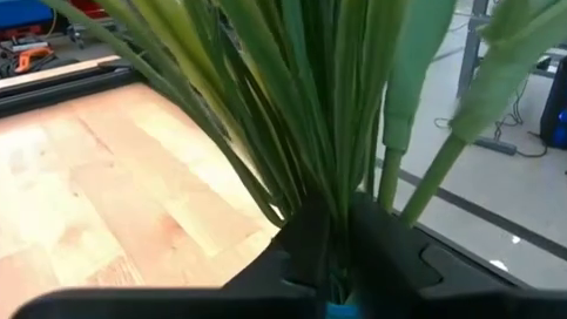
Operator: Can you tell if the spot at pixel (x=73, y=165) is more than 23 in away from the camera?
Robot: nope
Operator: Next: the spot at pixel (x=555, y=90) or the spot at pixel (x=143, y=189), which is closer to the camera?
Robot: The spot at pixel (x=143, y=189), by the look of it.
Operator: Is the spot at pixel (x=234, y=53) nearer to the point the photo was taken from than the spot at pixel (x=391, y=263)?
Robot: nope
